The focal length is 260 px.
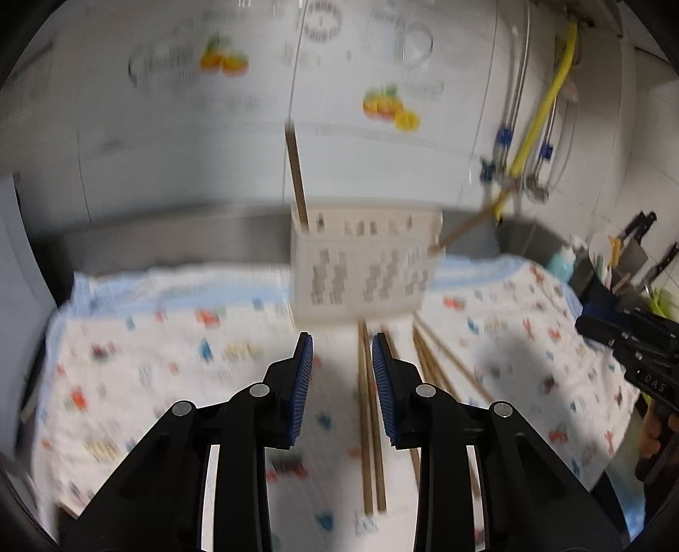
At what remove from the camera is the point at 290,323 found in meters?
0.333

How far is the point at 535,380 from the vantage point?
0.287 m

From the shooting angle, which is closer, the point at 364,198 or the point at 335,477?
the point at 335,477

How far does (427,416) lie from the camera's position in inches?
2.73

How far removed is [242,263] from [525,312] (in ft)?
1.691

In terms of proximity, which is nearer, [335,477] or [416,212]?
[335,477]

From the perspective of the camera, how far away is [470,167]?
1.399ft

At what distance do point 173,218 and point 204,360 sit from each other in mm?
194

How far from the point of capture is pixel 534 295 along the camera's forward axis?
46.5 centimetres

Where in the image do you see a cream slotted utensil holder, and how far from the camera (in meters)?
(362,272), 0.287 meters

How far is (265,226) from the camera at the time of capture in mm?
353

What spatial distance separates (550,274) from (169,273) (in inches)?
29.31

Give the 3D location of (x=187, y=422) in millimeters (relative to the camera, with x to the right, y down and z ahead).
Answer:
(-46, 44, 58)

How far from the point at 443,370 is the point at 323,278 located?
0.626 feet

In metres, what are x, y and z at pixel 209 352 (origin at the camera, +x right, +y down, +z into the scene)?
(-0.158, 0.092, 0.272)

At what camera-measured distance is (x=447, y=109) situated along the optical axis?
1.125 ft

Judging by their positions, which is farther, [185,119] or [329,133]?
[329,133]

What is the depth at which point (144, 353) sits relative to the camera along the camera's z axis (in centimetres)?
24.4
